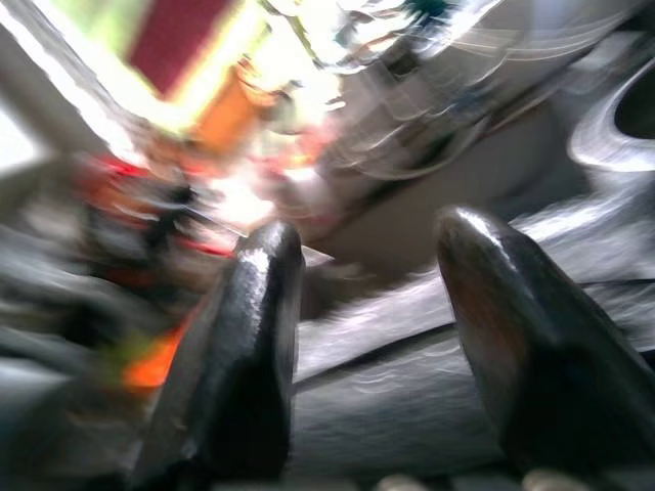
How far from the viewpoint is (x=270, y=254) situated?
73mm

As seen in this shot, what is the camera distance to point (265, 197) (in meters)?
0.846

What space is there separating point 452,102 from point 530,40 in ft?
0.373

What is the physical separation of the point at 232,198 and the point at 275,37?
0.337 m

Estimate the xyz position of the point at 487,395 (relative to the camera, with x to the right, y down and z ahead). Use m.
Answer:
(0.031, 0.030, 0.078)

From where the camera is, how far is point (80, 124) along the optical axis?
96.7 centimetres

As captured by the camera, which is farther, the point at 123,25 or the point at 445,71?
the point at 123,25

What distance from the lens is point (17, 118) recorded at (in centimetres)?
96.9

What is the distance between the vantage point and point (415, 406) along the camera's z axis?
7.03 inches

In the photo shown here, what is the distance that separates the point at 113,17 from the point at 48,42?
21.1 cm

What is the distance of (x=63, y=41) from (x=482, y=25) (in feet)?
2.956

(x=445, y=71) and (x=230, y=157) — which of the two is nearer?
(x=445, y=71)

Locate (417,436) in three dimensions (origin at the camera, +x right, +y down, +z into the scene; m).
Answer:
(0.040, 0.086, 0.176)

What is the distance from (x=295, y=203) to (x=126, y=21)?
509 mm

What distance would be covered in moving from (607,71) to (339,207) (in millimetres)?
468

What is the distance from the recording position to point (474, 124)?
1.522ft

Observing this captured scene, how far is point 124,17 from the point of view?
82.9cm

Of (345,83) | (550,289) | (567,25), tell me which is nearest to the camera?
(550,289)

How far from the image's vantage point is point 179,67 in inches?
31.37

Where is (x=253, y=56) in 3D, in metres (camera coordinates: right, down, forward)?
(-0.129, -0.328, 0.732)

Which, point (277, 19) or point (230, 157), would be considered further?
point (230, 157)

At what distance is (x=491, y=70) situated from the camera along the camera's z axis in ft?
1.661

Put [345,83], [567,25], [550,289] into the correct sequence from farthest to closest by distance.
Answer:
[345,83] > [567,25] > [550,289]
